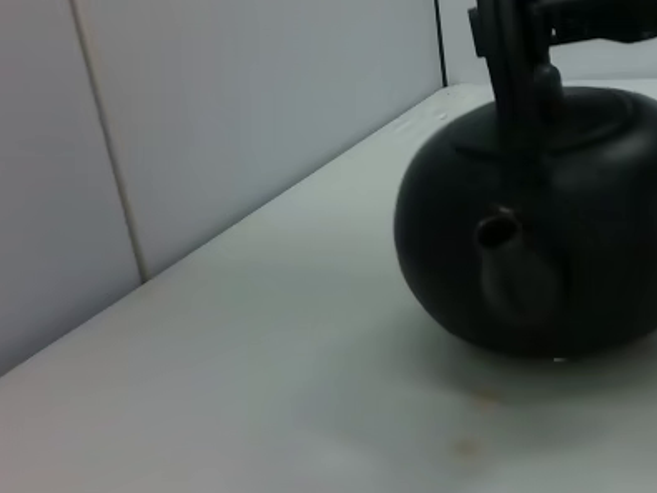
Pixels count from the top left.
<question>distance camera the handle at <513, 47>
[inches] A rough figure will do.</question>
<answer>It's roughly 14 in from the lens.</answer>
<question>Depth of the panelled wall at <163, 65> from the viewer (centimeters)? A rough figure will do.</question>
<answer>It's about 57 cm away.</answer>
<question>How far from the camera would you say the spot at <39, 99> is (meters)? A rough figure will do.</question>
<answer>Somewhere near 0.50 m.</answer>
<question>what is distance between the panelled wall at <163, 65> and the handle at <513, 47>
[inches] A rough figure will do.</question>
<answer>My estimate is 10 in.</answer>
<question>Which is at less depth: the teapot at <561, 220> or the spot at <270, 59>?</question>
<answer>That would be the teapot at <561, 220>.</answer>
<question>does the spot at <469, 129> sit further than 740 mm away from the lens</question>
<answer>No.</answer>
